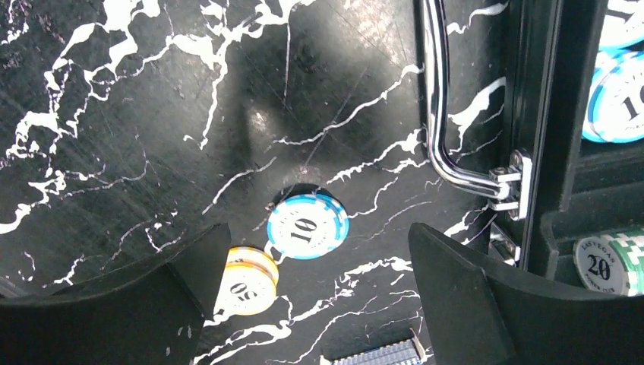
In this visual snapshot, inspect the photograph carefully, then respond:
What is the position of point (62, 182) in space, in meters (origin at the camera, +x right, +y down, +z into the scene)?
(-0.137, -0.002, 0.171)

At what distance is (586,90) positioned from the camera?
0.118 meters

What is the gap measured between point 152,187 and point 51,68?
68 millimetres

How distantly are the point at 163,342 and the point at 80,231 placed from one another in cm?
13.7

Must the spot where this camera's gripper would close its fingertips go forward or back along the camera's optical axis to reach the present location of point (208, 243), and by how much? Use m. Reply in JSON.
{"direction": "back", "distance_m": 0.027}

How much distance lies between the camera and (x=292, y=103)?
157 millimetres

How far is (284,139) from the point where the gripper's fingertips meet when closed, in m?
0.049

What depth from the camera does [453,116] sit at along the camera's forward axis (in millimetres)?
164

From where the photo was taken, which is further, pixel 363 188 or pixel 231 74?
pixel 363 188

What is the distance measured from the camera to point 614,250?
0.543 ft

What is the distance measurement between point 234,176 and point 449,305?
0.120m

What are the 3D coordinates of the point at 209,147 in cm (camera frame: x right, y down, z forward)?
(-5.7, -1.9, 16.6)

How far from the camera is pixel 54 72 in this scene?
0.146 meters

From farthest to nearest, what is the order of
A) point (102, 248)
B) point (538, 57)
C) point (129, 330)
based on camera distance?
point (102, 248) → point (538, 57) → point (129, 330)

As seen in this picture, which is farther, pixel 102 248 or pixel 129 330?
pixel 102 248

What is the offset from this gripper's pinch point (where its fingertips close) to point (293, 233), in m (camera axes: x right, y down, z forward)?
(-0.014, 0.007, 0.032)

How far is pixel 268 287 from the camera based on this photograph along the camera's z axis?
19.8 centimetres

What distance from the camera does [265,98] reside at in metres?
0.156

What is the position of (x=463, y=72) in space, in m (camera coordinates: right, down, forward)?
(0.066, -0.053, 0.154)

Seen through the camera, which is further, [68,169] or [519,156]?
[68,169]

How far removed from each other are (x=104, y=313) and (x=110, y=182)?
13.1 centimetres

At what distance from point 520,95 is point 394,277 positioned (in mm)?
129

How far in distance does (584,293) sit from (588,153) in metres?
0.115

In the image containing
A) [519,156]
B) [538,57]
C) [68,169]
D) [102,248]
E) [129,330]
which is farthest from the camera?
[102,248]

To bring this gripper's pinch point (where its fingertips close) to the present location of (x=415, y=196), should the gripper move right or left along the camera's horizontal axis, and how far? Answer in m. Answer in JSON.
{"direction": "right", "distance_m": 0.054}

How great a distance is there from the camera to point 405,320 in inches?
9.17

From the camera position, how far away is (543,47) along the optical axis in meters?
0.119
